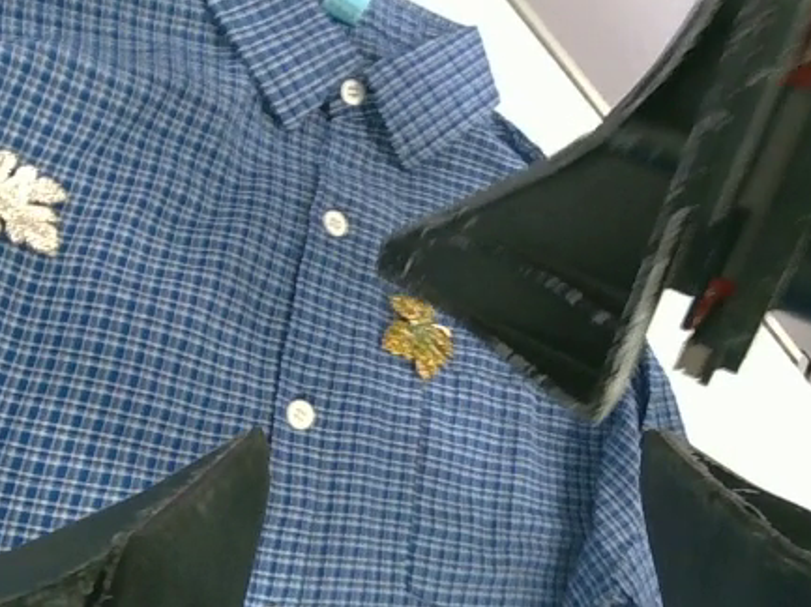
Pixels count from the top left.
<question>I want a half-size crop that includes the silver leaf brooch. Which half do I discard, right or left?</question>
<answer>right</answer>
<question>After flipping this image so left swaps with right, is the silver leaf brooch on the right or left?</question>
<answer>right</answer>
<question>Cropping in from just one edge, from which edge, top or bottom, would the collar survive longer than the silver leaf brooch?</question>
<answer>bottom</answer>
